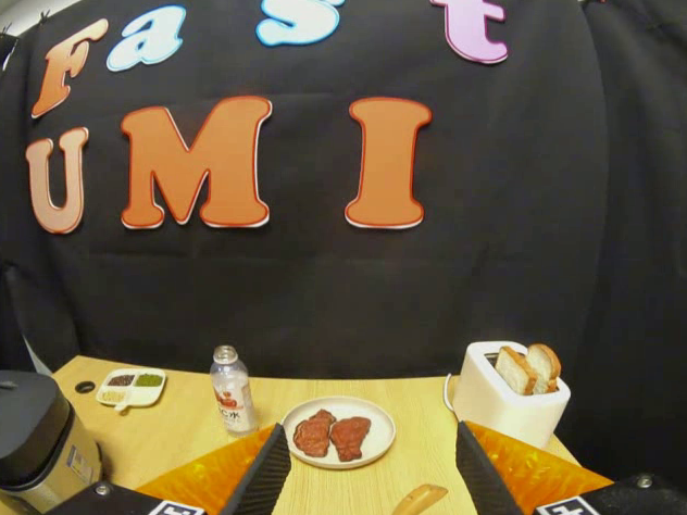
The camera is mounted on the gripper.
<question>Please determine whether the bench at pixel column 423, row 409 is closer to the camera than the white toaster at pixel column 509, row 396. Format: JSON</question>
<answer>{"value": false}</answer>
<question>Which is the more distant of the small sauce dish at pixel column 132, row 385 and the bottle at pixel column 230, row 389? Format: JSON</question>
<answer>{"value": "small sauce dish"}</answer>
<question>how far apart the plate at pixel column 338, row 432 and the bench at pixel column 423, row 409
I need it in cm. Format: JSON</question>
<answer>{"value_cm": 18.2}</answer>
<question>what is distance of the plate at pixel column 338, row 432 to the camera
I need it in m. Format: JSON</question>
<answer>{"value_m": 0.521}</answer>
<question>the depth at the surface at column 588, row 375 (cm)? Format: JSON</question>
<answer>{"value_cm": 68.7}</answer>
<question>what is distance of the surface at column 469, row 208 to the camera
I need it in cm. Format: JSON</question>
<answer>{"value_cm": 68.3}</answer>
